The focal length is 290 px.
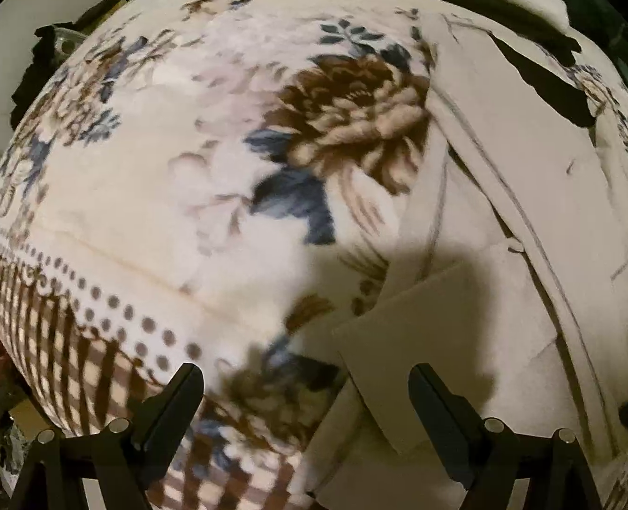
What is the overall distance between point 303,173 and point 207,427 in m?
0.192

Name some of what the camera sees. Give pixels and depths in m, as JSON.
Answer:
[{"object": "floral blanket", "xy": [190, 169], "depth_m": 0.213}, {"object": "pale beige garment", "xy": [481, 230], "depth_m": 0.184}]

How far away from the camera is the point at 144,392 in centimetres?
16.9

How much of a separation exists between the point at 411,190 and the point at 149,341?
0.217 m

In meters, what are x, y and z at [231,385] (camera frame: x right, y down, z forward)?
(-0.053, 0.083, 0.167)

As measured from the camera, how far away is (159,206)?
206 mm

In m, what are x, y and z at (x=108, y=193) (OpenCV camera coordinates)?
(-0.191, -0.062, 0.216)

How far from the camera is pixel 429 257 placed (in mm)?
180

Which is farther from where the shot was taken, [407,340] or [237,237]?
[237,237]

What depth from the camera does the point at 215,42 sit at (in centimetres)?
27.1

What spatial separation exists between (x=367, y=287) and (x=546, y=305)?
139 millimetres

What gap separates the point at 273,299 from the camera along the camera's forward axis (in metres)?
0.180

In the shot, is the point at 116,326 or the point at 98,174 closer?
the point at 116,326

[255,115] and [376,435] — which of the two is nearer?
[376,435]

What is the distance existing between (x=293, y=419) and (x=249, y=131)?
0.218 metres

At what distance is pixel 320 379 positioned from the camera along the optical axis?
0.540 ft

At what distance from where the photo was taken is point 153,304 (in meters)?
0.185

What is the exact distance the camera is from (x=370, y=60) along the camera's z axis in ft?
0.795
